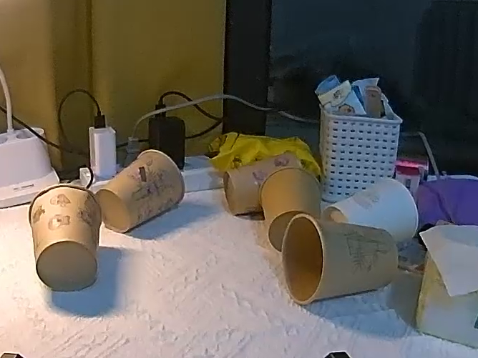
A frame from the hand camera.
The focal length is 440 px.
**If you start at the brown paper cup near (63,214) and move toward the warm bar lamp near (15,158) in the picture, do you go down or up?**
Up

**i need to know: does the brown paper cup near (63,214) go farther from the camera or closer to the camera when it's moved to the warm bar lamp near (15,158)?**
Farther

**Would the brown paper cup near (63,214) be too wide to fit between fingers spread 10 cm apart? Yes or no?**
No

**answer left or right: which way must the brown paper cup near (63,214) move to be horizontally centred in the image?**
Right

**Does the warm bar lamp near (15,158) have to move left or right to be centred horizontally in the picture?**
Right

